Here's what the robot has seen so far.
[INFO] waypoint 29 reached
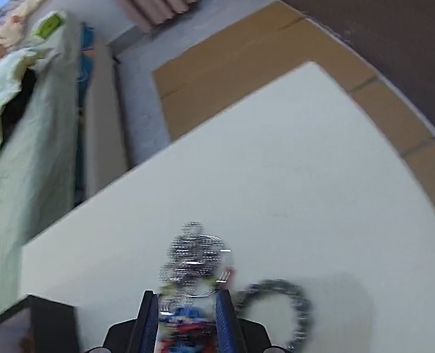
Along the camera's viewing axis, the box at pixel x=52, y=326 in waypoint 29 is 222 millimeters out.
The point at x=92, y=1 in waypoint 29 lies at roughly 1359 millimeters from the camera.
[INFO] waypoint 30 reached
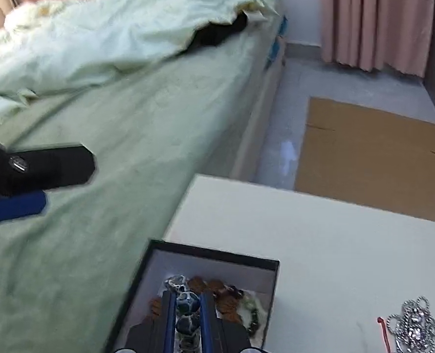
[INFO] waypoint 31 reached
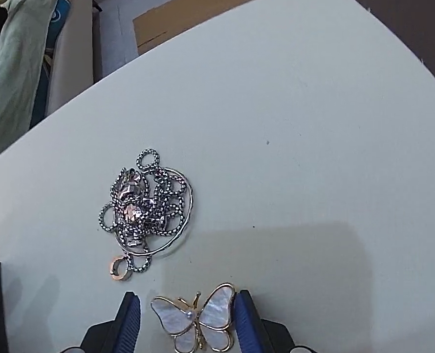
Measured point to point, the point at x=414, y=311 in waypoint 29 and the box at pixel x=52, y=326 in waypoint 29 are 295 millimeters apart.
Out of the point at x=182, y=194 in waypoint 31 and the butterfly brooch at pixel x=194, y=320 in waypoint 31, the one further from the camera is the point at x=182, y=194 in waypoint 31.
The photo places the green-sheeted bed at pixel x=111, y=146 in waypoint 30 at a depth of 444 millimeters.
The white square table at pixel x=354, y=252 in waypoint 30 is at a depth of 273 millimeters.
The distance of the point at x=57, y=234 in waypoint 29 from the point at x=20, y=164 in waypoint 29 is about 301 millimeters.
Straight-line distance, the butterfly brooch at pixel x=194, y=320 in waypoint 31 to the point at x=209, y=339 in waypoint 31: 12 millimeters.
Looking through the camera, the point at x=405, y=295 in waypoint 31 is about 99 millimeters away.
